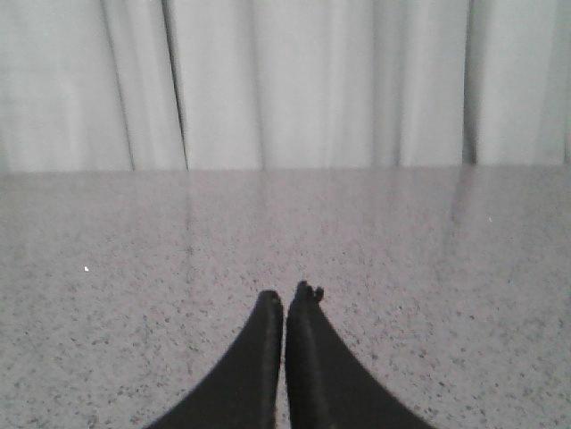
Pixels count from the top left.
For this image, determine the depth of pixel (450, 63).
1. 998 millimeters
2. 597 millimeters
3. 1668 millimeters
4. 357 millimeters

2.

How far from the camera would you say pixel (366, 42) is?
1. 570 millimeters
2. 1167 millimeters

1.

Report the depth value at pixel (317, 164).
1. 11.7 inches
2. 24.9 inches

2.

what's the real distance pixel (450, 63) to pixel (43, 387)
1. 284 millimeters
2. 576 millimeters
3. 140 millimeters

2.

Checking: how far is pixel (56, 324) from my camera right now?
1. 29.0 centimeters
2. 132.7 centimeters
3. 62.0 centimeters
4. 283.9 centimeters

1.

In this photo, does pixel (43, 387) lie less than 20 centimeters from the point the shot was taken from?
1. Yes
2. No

2.

